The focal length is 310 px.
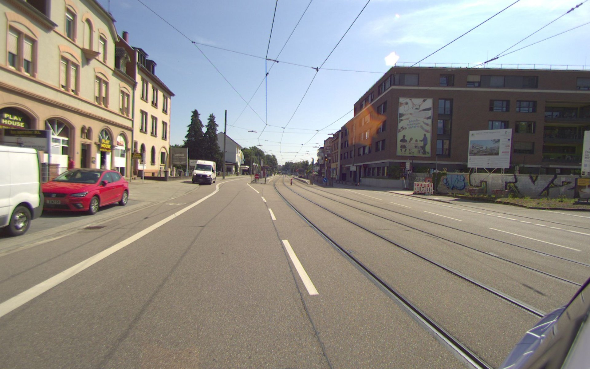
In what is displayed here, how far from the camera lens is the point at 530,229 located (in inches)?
384

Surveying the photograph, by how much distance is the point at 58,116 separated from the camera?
19512mm

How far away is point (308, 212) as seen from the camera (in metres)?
11.5

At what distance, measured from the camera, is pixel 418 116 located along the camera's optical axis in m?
45.0

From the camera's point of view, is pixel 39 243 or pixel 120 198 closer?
pixel 39 243

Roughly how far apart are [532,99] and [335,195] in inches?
1607

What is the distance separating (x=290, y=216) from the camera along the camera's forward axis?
10035 millimetres

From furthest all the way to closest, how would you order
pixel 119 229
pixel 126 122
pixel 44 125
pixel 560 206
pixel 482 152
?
pixel 126 122
pixel 482 152
pixel 44 125
pixel 560 206
pixel 119 229

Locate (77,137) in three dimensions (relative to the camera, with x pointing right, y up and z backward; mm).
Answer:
(-15038, 2919, -21489)

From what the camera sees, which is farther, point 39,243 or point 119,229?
point 119,229

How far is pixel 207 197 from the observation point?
55.2ft

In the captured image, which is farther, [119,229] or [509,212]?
[509,212]

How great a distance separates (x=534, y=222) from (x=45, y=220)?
16.5 m

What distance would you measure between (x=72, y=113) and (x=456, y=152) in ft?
150

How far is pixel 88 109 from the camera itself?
2263 centimetres

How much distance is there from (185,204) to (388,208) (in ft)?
30.5

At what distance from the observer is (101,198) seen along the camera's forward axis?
35.2 feet

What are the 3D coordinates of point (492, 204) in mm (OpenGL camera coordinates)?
(12654, -1453, -19213)

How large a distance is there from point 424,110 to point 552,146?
21.3m

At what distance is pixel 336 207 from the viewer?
13.5 meters

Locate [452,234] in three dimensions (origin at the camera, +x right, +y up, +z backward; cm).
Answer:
(428, -136, -808)

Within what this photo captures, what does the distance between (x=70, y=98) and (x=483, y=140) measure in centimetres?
3118

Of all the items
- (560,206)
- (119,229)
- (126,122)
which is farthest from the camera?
(126,122)
